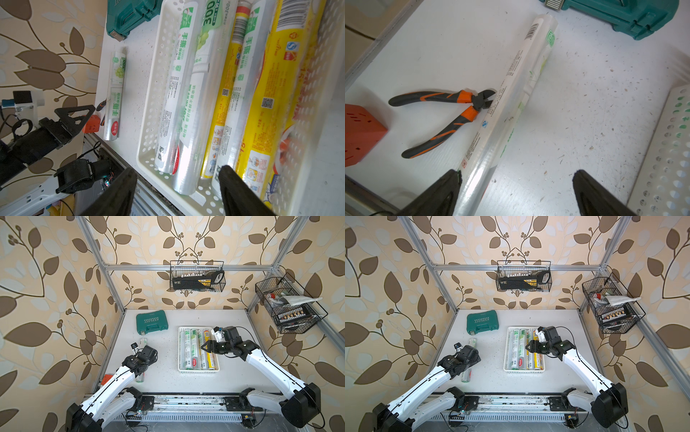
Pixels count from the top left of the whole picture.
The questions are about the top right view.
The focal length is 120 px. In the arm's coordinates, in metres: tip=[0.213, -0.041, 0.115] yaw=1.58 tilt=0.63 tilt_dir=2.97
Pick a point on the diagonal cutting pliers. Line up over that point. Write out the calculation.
Diagonal cutting pliers: at (469, 114)
Going straight down, the gripper lands at: (508, 150)
Gap right in the picture: about -0.062 m
Gap up in the picture: about 0.055 m
Picture right, in the arm's axes = (cos(yaw), sin(yaw)) = (cos(1.58), sin(1.58)) = (-0.009, 1.000)
Picture up, in the arm's axes = (-sin(yaw), cos(yaw)) = (-1.000, -0.009)
Move = gap right * picture right + gap up * picture up = -0.062 * (-0.009, 1.000) + 0.055 * (-1.000, -0.009) = (-0.054, -0.062) m
Goal = tip + move = (0.213, -0.041) + (-0.054, -0.062) = (0.159, -0.103) m
Length of the move = sqrt((-0.054)^2 + (-0.062)^2) = 0.082 m
Lined up before moving (within 0.02 m)? 0.082 >= 0.02, so no
